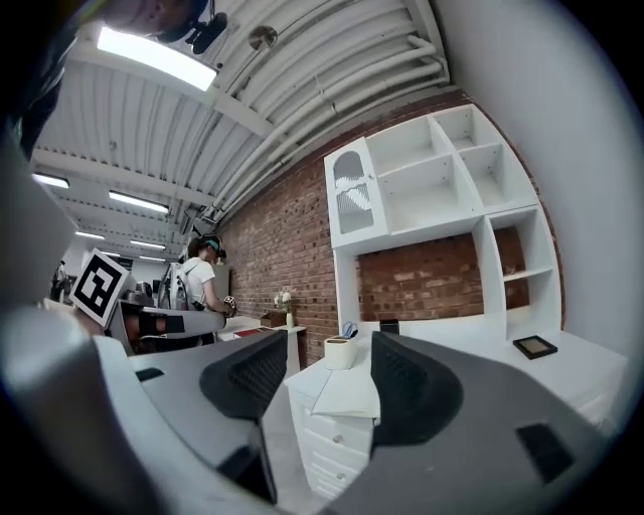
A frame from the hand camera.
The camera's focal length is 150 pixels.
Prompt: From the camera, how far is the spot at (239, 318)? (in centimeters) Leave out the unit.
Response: 166

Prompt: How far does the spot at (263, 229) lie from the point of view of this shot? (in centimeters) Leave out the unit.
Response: 181

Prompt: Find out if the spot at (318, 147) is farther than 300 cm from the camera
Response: nope

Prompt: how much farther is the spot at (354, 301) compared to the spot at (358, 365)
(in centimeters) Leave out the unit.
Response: 39

